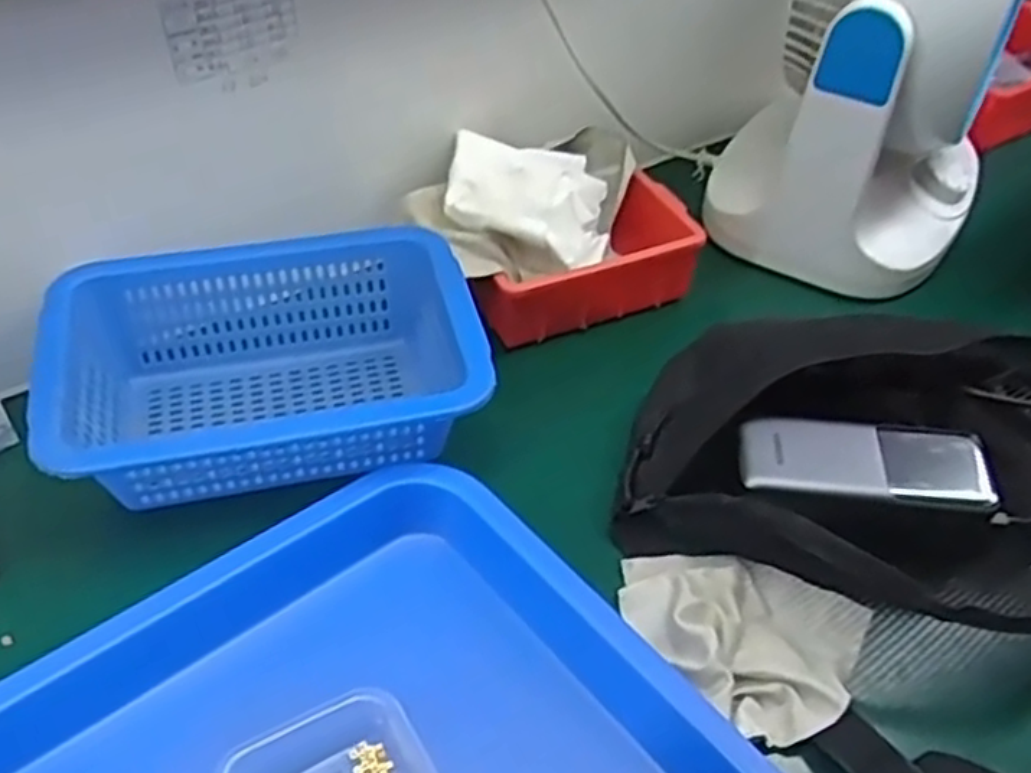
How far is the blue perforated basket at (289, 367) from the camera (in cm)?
53.1
